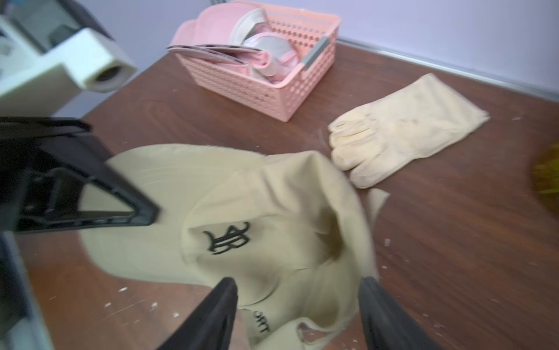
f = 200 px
[INFO] camera depth of the point at (459, 190): 28.2 centimeters.
[INFO] distant one of the point at (470, 75), the pink basket located at (272, 91): The point at (470, 75).
[INFO] the point at (87, 32) vs the point at (169, 236) closest: The point at (87, 32).
[INFO] the point at (411, 228)-the point at (281, 201) closer to camera: The point at (281, 201).
[INFO] the pink basket located at (272, 91) ↔ the point at (470, 75) distance: 38.3 centimeters.
[INFO] the point at (248, 196) camera distance: 15.9 centimeters.
